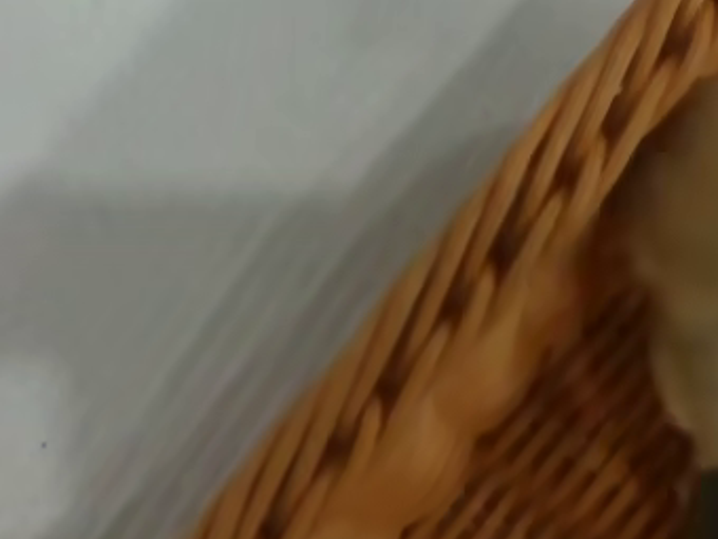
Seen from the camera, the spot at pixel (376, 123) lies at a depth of 27.6 cm.
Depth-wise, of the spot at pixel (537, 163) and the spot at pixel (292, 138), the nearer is the spot at pixel (537, 163).
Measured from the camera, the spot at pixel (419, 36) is 27.9 cm away.
